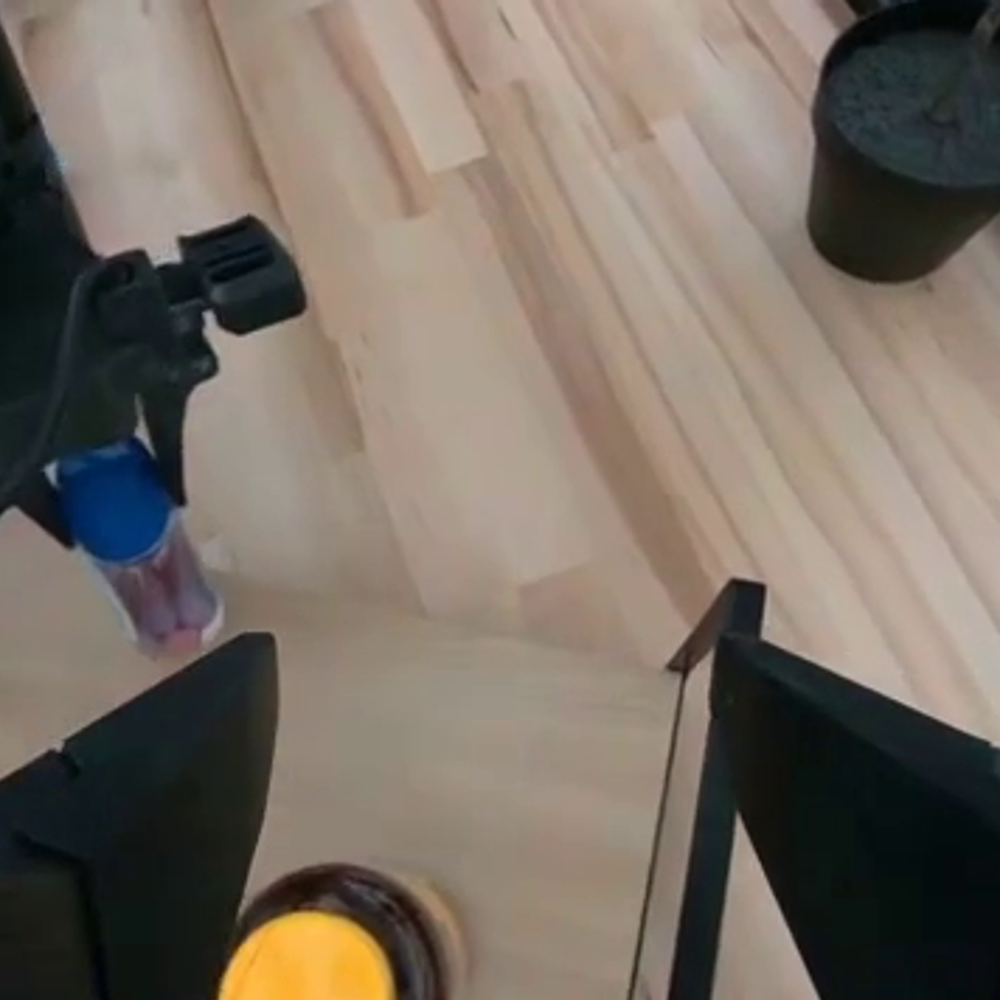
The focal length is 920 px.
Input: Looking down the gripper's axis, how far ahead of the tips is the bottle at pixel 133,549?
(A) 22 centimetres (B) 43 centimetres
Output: (A) 22 centimetres
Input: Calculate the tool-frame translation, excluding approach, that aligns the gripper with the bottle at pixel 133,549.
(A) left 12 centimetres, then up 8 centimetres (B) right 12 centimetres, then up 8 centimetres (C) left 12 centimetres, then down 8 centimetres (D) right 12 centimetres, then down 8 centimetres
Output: (C) left 12 centimetres, then down 8 centimetres
